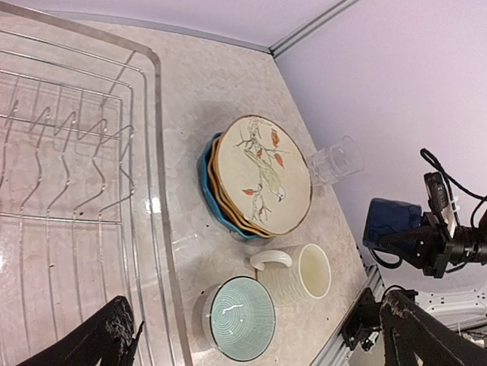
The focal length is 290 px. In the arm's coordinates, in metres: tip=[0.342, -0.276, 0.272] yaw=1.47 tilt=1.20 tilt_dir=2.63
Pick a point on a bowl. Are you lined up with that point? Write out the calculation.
Bowl: pixel (238, 312)
Where the gripper would land if it went straight down: (83, 313)
Error right in the image ≈ 0.208 m
Error up in the image ≈ 0.027 m
Image right, in the arm's axes = (cos(yaw), sin(yaw)) = (cos(1.47), sin(1.47)) = (0.101, 0.995)
Image up, in the arm's axes = (-sin(yaw), cos(yaw)) = (-0.995, 0.101)
Move = error right × image right + error up × image up = 0.208 × (0.101, 0.995) + 0.027 × (-0.995, 0.101) = (-0.006, 0.210) m
Goal = tip + move = (0.342, -0.276) + (-0.006, 0.210) = (0.336, -0.066) m
Distance to move = √((-0.006)² + 0.210²) = 0.210 m
Lined up (within 0.02 m)? 0.210 ≥ 0.02, so no
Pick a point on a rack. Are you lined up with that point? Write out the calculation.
Rack: pixel (81, 232)
Where the gripper would land if it went straight down: (83, 313)
Error right in the image ≈ -0.017 m
Error up in the image ≈ 0.090 m
Image right, in the arm's axes = (cos(yaw), sin(yaw)) = (cos(1.47), sin(1.47)) = (0.101, 0.995)
Image up, in the arm's axes = (-sin(yaw), cos(yaw)) = (-0.995, 0.101)
Move = error right × image right + error up × image up = -0.017 × (0.101, 0.995) + 0.090 × (-0.995, 0.101) = (-0.091, -0.008) m
Goal = tip + move = (0.342, -0.276) + (-0.091, -0.008) = (0.251, -0.284) m
Distance to move = √((-0.091)² + (-0.008)²) = 0.091 m
Lined up (within 0.02 m)? 0.091 ≥ 0.02, so no
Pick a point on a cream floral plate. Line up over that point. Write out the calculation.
Cream floral plate: pixel (262, 171)
Where the gripper would land if it went straight down: (83, 313)
Error right in the image ≈ 0.219 m
Error up in the image ≈ 0.243 m
Image right, in the arm's axes = (cos(yaw), sin(yaw)) = (cos(1.47), sin(1.47)) = (0.101, 0.995)
Image up, in the arm's axes = (-sin(yaw), cos(yaw)) = (-0.995, 0.101)
Move = error right × image right + error up × image up = 0.219 × (0.101, 0.995) + 0.243 × (-0.995, 0.101) = (-0.220, 0.242) m
Goal = tip + move = (0.342, -0.276) + (-0.220, 0.242) = (0.122, -0.034) m
Distance to move = √((-0.220)² + 0.242²) = 0.327 m
Lined up before moving (within 0.02 m)? 0.327 ≥ 0.02, so no
